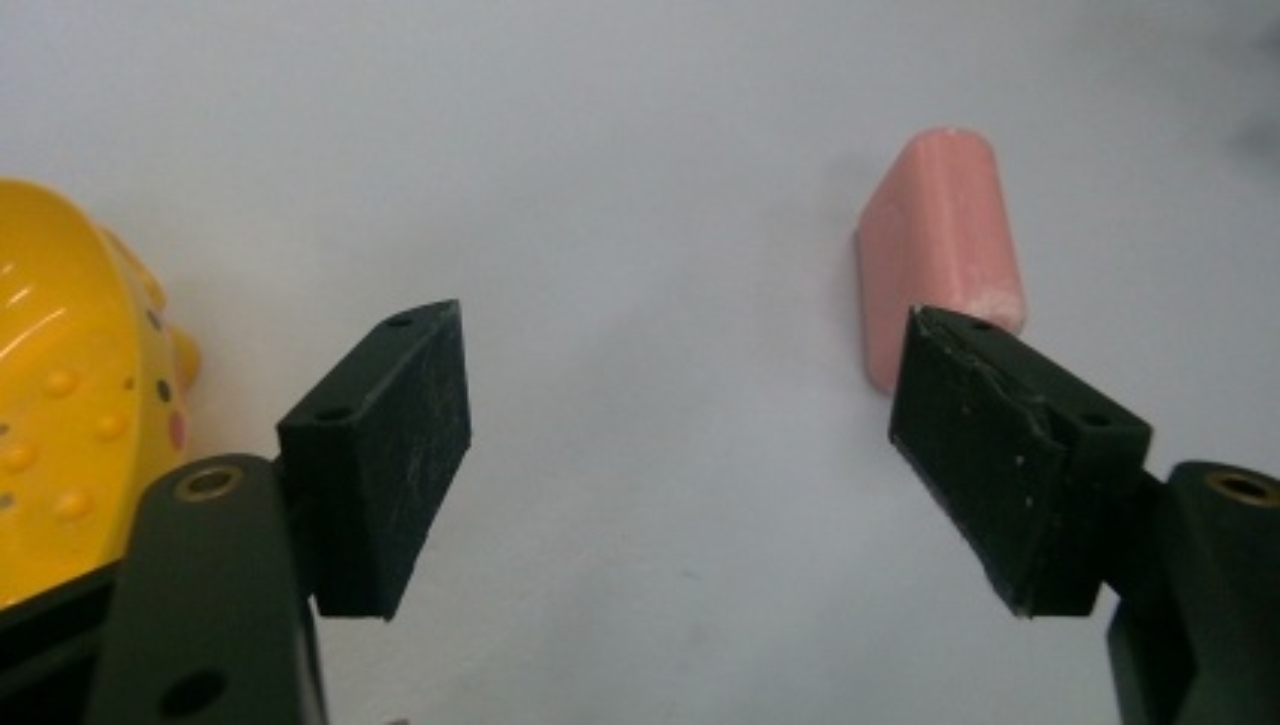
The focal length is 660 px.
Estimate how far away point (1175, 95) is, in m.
0.309
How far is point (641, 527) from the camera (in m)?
0.199
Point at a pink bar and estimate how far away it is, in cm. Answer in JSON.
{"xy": [934, 240], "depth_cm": 19.6}
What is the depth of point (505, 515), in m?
0.197
